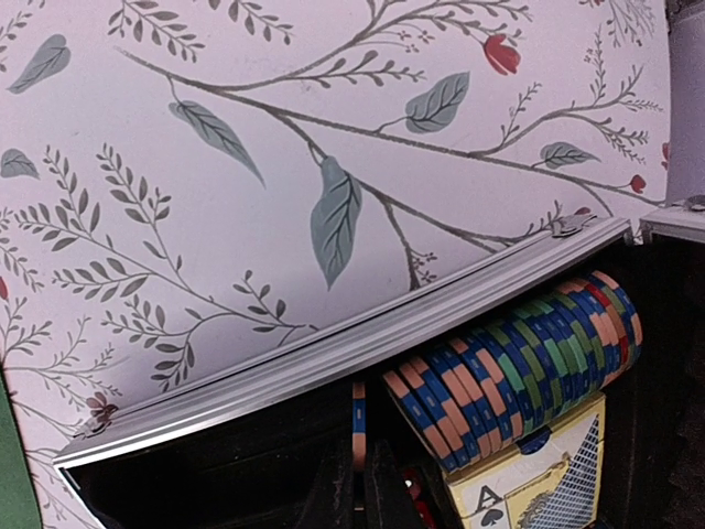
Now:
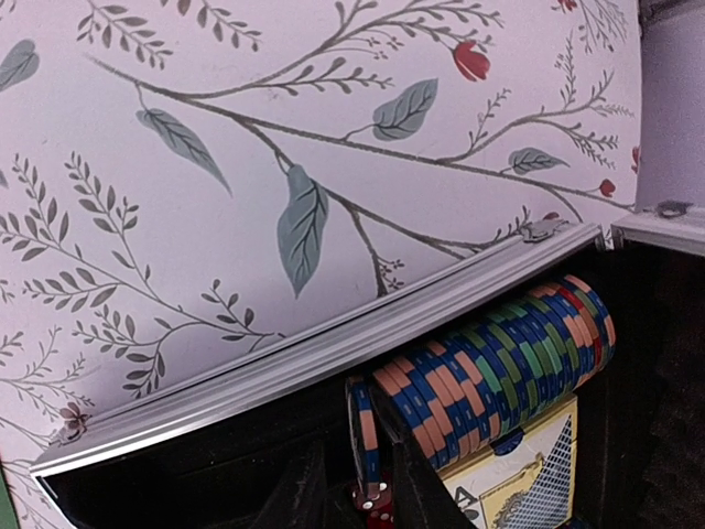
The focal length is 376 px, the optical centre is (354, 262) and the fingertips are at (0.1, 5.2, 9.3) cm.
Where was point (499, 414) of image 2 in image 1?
[521, 414]
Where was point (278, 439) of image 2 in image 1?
[303, 434]
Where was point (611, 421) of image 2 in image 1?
[639, 421]
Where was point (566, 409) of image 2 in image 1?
[594, 408]
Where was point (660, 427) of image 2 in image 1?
[687, 428]
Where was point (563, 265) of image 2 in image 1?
[591, 260]
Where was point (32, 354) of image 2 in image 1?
[60, 343]
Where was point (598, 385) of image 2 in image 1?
[626, 383]
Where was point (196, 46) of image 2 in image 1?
[228, 40]
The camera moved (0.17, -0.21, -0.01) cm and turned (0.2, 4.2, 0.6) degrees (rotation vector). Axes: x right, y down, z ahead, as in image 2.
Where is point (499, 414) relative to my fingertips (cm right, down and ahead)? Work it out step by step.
In image 1: (521, 414)
Lens distortion: too large to triangulate
Estimated depth ≈ 9.1 cm
Right of the camera ≈ 4.0 cm
Down from the camera ≈ 4.2 cm
From the fingertips = (right, down, depth) − fingertips = (4.0, 4.2, 9.1) − (0.1, 5.2, 9.3) = (3.9, -1.0, -0.2) cm
Would closing now pinch that exact spot? maybe
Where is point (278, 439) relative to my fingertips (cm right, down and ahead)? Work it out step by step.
In image 1: (303, 434)
Lens distortion: too large to triangulate
Estimated depth ≈ 11.3 cm
Right of the camera ≈ -2.5 cm
Down from the camera ≈ 5.8 cm
From the fingertips = (right, down, depth) − fingertips = (-2.5, 5.8, 11.3) − (0.1, 5.2, 9.3) = (-2.6, 0.6, 2.0) cm
Would closing now pinch that exact spot? no
